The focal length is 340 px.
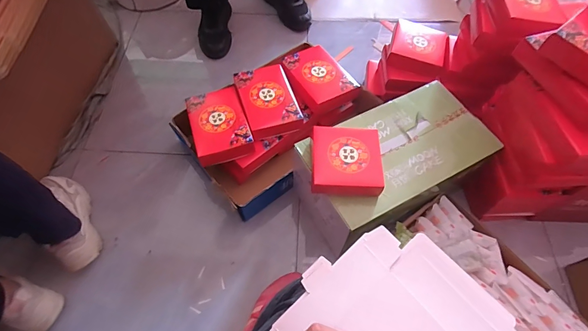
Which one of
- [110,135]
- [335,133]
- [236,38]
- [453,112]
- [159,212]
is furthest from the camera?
[236,38]

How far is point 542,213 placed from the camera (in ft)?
2.628

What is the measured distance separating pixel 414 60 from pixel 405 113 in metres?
0.179

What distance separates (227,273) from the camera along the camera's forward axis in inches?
30.56

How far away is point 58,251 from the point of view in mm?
726

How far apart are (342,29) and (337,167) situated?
76.3 centimetres

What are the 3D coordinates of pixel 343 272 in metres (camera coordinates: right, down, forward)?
(0.052, 0.114, 0.359)

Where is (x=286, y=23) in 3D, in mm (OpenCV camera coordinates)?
(-28, -525, 1245)

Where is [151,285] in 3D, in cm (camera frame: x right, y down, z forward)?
(-32.6, 27.3, 77.1)

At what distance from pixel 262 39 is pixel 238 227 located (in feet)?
2.412

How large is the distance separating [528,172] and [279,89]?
577 millimetres

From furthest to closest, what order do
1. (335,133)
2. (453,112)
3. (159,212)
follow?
(159,212), (453,112), (335,133)

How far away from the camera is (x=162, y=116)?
44.37 inches

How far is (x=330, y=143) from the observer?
2.150ft

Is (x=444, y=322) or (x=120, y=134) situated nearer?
(x=444, y=322)

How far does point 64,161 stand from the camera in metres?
0.952

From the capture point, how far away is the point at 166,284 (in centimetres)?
76.8

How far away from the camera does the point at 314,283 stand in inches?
13.95

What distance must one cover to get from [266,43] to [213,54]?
0.685ft

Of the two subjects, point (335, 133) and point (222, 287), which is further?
point (222, 287)

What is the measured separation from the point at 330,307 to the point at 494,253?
0.547m

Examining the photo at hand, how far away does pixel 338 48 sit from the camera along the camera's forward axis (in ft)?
3.772

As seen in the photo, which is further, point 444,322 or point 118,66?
point 118,66
